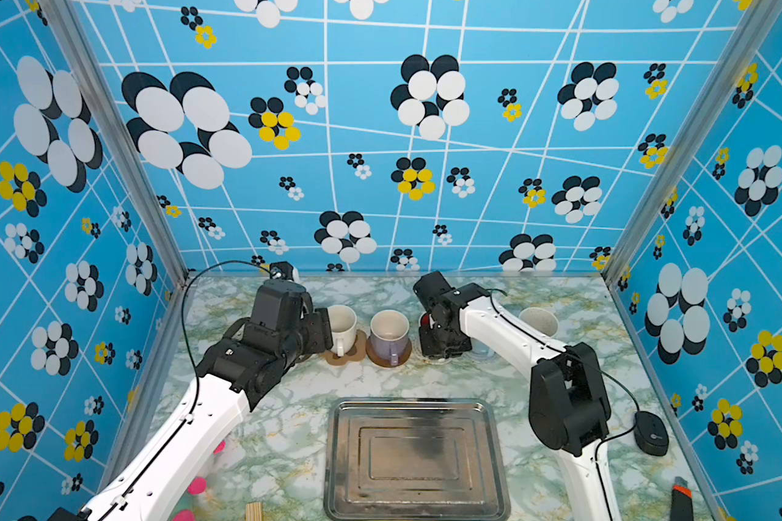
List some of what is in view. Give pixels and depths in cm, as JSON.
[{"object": "small wooden block", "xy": [253, 511], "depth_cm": 82.6}]
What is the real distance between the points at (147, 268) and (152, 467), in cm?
79.8
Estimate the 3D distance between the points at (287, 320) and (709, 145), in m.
0.939
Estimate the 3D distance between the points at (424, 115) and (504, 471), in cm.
74.5
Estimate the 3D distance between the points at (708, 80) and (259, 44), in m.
0.857
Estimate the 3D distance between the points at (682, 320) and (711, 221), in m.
0.220
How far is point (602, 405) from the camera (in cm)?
60.8
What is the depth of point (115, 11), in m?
0.787
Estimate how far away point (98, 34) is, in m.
0.814
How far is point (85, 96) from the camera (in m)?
0.855
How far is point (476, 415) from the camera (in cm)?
95.9
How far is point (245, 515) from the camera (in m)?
0.831
